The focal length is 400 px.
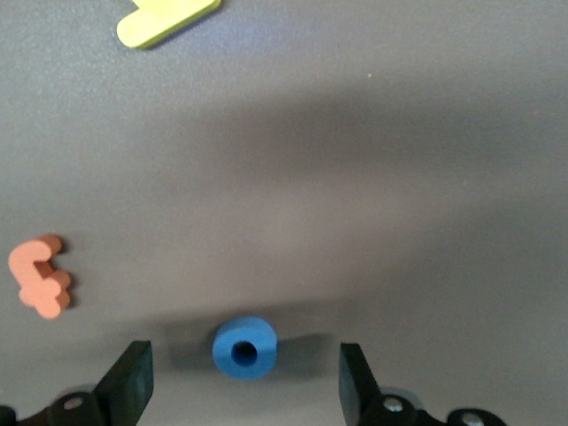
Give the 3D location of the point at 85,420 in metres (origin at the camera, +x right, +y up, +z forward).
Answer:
(-0.052, -0.054, 0.103)

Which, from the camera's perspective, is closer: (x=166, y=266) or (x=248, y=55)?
(x=248, y=55)

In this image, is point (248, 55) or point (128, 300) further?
point (128, 300)

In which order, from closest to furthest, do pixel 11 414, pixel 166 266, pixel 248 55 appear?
pixel 11 414 → pixel 248 55 → pixel 166 266

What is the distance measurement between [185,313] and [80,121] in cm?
8.0

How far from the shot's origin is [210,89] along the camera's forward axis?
133 mm

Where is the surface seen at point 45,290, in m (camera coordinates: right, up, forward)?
(-0.088, -0.029, 0.145)

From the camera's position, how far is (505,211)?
5.74 inches

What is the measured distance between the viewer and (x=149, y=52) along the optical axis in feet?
0.43

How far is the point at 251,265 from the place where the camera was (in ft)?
0.50

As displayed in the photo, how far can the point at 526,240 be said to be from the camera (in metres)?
0.15

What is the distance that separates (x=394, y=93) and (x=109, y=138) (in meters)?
0.10

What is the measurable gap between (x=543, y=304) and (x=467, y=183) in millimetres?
59

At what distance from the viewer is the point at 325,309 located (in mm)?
157

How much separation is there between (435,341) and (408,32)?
0.12m

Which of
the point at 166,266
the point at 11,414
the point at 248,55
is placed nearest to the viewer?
the point at 11,414

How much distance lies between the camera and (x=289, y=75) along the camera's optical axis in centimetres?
13.2

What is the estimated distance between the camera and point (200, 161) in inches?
5.51

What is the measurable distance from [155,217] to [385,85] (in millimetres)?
92

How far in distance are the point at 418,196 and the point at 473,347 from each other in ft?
0.23

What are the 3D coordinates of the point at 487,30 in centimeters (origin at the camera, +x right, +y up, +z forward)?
(6.5, 5.8, 12.9)

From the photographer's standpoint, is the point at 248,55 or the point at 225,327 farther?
the point at 225,327

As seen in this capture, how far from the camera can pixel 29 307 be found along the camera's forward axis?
15.6 cm
